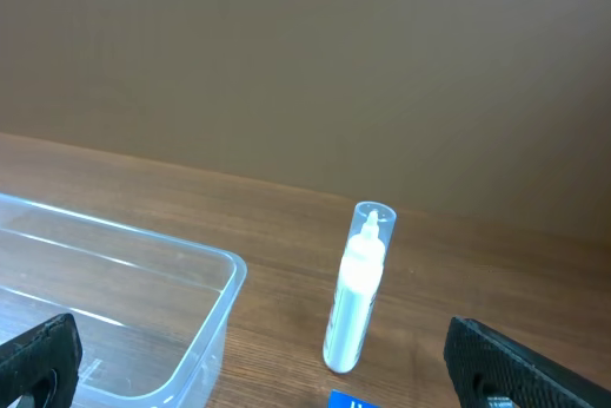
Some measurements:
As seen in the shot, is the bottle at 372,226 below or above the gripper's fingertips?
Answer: above
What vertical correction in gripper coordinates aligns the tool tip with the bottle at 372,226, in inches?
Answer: down 2.4
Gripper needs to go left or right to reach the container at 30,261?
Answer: left
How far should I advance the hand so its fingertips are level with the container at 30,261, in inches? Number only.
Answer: 9.9
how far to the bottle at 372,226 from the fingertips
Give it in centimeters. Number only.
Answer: 18.9
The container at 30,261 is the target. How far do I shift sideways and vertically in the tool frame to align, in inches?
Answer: left 9.9 and down 6.0
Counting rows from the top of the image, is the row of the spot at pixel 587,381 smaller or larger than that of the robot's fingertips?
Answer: larger
